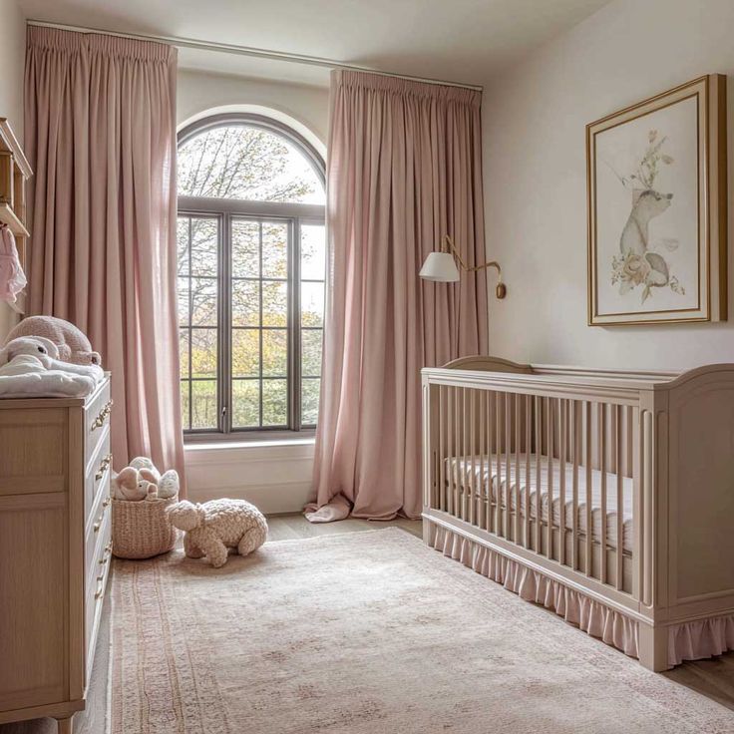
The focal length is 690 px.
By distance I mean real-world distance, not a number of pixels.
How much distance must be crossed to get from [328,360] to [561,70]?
1.93m

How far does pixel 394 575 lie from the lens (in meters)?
2.87

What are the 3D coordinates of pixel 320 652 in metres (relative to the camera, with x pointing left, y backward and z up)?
(0.14, -2.13, -0.88)

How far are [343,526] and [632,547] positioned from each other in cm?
192

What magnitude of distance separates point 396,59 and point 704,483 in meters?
2.79

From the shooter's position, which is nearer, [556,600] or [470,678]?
[470,678]

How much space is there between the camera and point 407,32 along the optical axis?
3438 millimetres

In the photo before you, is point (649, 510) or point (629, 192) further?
point (629, 192)

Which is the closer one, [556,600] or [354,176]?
[556,600]

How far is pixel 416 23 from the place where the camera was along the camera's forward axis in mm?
3338

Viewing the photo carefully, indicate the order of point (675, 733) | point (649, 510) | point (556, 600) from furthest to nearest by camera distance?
point (556, 600) > point (649, 510) > point (675, 733)

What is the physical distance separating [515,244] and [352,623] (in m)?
2.36

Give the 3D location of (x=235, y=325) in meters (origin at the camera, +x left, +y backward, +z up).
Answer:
(0.78, -4.09, 0.25)

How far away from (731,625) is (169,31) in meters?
3.49

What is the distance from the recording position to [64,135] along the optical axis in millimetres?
3398

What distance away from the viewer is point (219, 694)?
1873mm

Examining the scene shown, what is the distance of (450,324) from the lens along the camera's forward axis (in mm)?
4105

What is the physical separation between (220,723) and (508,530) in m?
1.37

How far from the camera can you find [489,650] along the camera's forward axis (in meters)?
2.13

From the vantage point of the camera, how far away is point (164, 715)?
1766mm

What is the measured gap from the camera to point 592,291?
320cm

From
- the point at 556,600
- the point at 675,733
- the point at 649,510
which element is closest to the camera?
the point at 675,733

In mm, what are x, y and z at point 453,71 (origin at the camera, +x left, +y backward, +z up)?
(-493, -3941, 1691)
